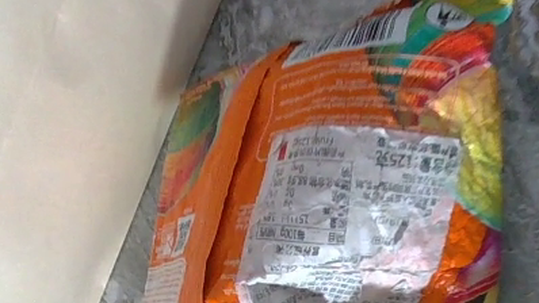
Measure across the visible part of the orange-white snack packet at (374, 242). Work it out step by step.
Actual span ≈ 10.2 cm
Edges: (157, 225), (499, 252)
Span in pixels = √((499 − 157)² + (252 − 225)²) = 343 px
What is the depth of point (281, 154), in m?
0.12
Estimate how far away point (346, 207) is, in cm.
11.8
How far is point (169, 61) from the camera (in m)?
0.19
